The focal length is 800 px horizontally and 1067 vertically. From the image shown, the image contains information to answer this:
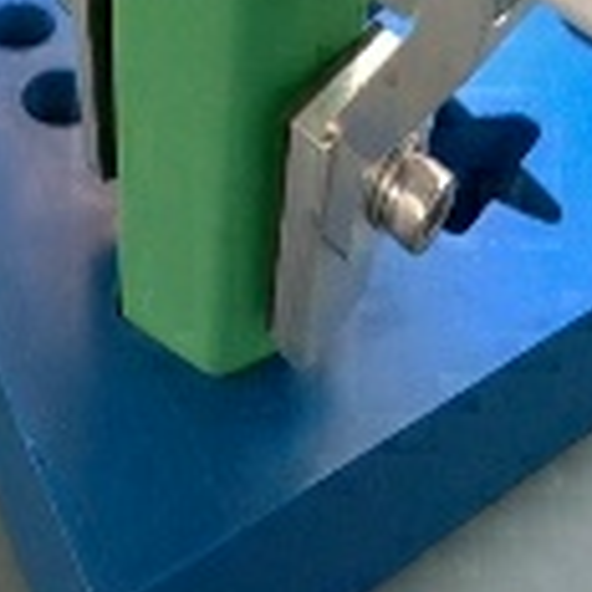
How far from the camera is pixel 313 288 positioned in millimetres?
131

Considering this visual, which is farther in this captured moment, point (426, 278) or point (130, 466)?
point (426, 278)

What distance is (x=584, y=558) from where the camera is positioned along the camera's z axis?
20.0cm

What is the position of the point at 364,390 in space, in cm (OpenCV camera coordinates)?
(1.2, 1.3, 15.0)

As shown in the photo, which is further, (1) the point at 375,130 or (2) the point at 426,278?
(2) the point at 426,278

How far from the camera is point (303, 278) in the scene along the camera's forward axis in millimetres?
131

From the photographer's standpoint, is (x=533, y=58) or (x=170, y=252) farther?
(x=533, y=58)

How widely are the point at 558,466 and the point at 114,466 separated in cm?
13.0

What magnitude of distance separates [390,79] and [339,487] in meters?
0.056

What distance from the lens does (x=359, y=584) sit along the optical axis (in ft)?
0.574

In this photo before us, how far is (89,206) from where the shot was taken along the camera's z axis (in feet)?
0.539

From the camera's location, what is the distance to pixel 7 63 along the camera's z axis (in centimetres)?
18.7

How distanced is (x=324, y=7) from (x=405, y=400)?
5.9cm

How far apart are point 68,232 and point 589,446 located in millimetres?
143

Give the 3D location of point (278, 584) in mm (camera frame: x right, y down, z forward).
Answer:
(-3, 41, 148)

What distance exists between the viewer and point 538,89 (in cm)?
21.8

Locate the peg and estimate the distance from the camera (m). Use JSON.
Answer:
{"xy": [196, 28], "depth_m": 0.113}

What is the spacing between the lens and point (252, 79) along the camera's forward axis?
0.378 feet
